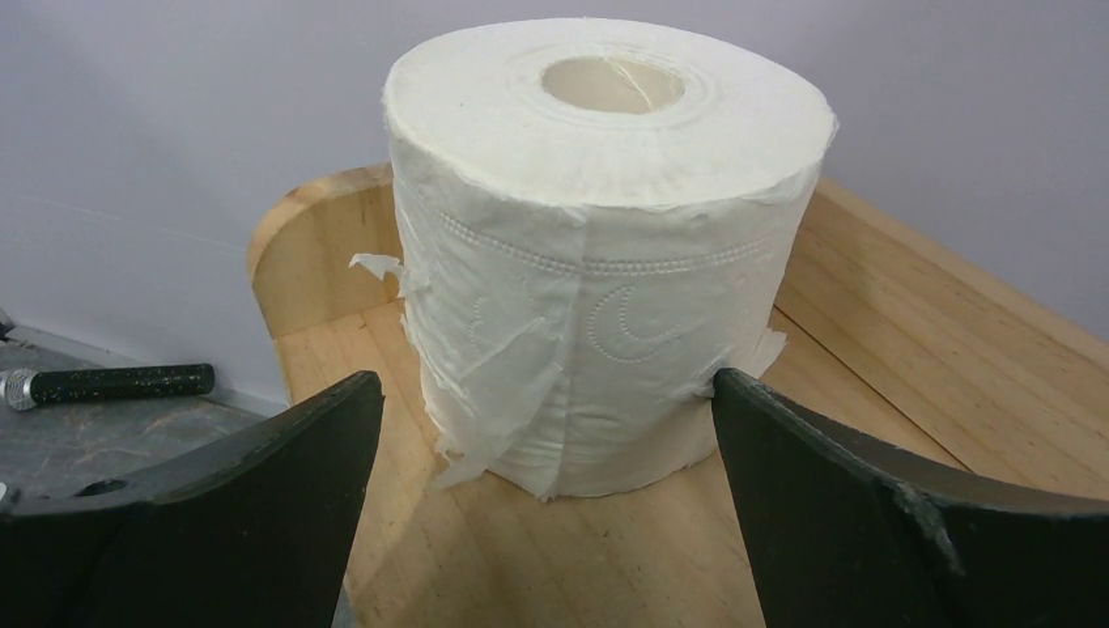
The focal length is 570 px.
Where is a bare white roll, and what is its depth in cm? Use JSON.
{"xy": [610, 144], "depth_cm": 11.1}
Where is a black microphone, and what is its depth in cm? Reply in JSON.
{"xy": [33, 389], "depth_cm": 65.4}
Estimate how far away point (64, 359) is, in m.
0.75
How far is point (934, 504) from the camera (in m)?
0.06
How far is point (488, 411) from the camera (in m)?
0.14
